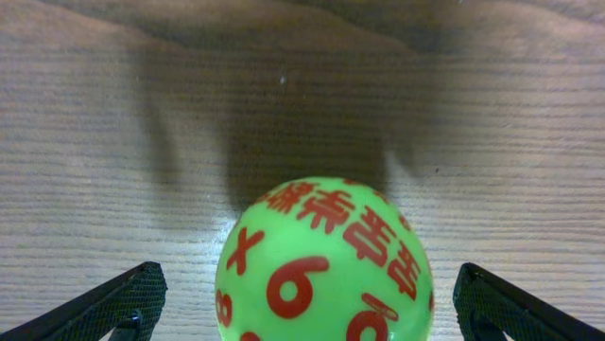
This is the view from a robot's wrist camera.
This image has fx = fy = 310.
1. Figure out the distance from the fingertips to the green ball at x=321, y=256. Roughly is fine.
1in
